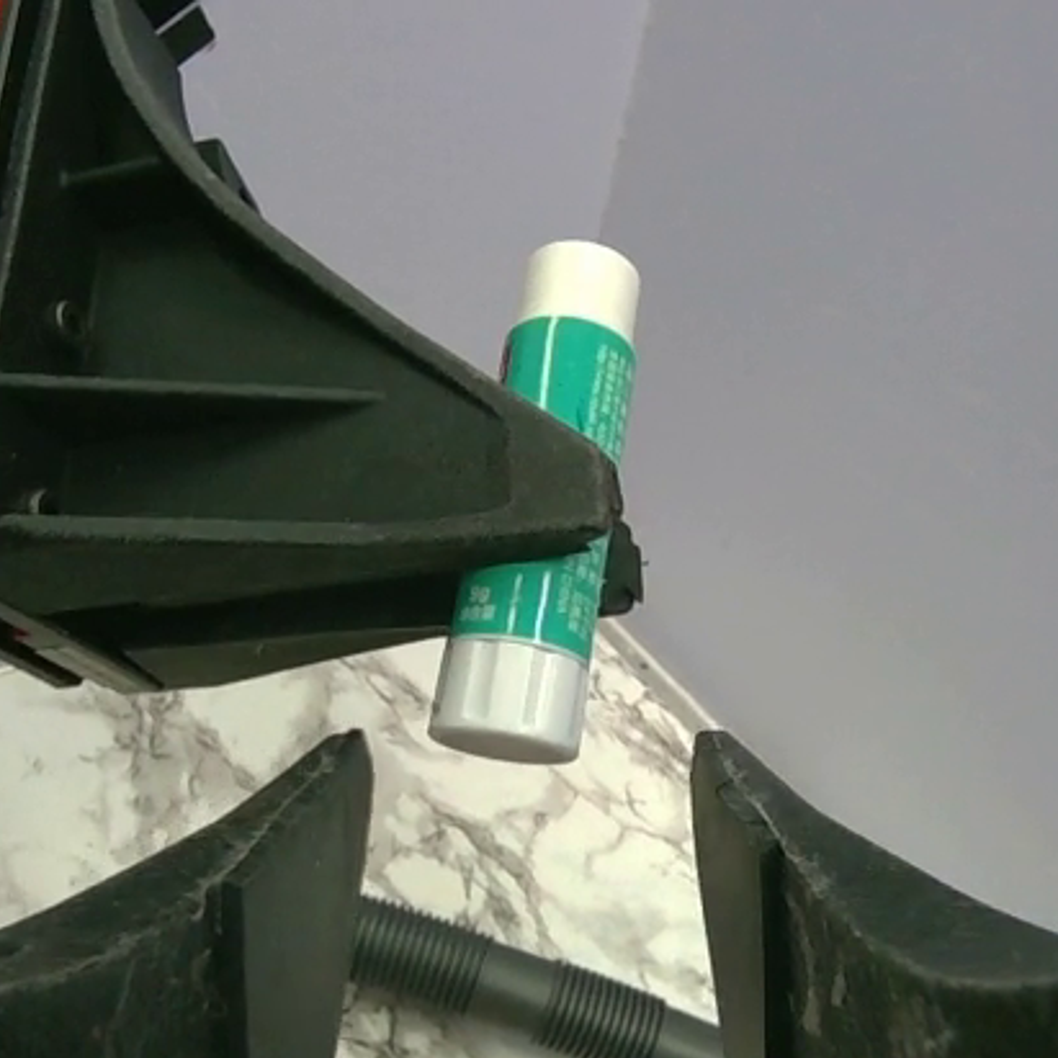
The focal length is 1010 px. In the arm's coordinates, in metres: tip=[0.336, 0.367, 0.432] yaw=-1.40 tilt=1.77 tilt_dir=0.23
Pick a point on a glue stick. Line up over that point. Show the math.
Glue stick: pixel (510, 701)
Going straight down, the gripper lands at: (527, 757)
Error right in the picture ≈ -0.006 m
Error up in the picture ≈ -0.013 m (as if seen from straight overhead; perspective puts the point's pixel above the landing spot)
Picture right, in the arm's axes = (cos(yaw), sin(yaw)) = (cos(-1.40), sin(-1.40)) = (0.170, -0.985)
Picture up, in the arm's axes = (-sin(yaw), cos(yaw)) = (0.985, 0.170)
Move = error right * picture right + error up * picture up = -0.006 * (0.170, -0.985) + (-0.013) * (0.985, 0.170) = (-0.014, 0.004) m
Target = tip + move = (0.336, 0.367) + (-0.014, 0.004) = (0.322, 0.371) m
Length of the move = sqrt((-0.014)^2 + 0.004^2) = 0.015 m
Lined up already (within 0.02 m)? 0.015 < 0.02, so yes
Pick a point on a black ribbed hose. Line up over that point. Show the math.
Black ribbed hose: pixel (413, 953)
Going straight down, the gripper lands at: (527, 757)
Error right in the picture ≈ 0.017 m (as if seen from straight overhead; perspective puts the point's pixel left of the landing spot)
Error up in the picture ≈ 0.202 m (as if seen from straight overhead; perspective puts the point's pixel below the landing spot)
Picture right, in the arm's axes = (cos(yaw), sin(yaw)) = (cos(-1.40), sin(-1.40)) = (0.170, -0.985)
Picture up, in the arm's axes = (-sin(yaw), cos(yaw)) = (0.985, 0.170)
Move = error right * picture right + error up * picture up = 0.017 * (0.170, -0.985) + 0.202 * (0.985, 0.170) = (0.202, 0.018) m
Target = tip + move = (0.336, 0.367) + (0.202, 0.018) = (0.538, 0.385) m
Length of the move = sqrt(0.202^2 + 0.018^2) = 0.203 m
Lined up already (within 0.02 m)? 0.203 >= 0.02, so no
